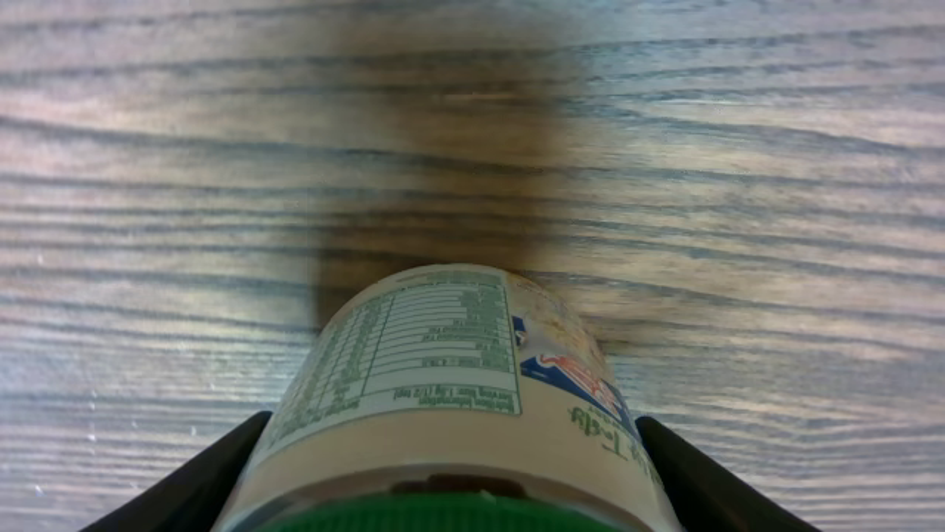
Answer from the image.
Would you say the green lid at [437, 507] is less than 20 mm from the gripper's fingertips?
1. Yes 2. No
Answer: 2
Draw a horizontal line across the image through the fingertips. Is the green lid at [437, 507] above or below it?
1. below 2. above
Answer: 1
